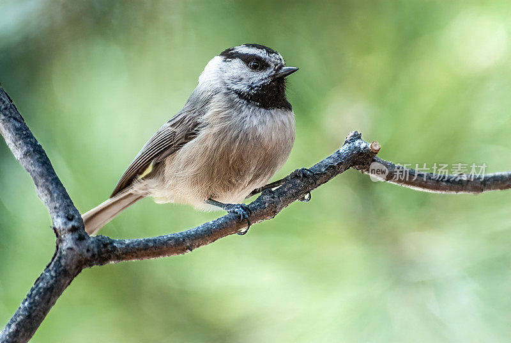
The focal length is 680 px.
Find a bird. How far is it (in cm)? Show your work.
Location: (214, 139)
Endpoints: (89, 233), (296, 68)
Apparent size = √((296 − 89)² + (233 − 68)²) = 265 px
Physical size ≈ 11.6 cm
Depth = focal length × physical size ÷ apparent size = 680 × 11.6 ÷ 265 = 29.8 cm
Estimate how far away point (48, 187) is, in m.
0.219
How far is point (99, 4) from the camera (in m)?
0.324
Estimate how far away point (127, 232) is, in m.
0.308
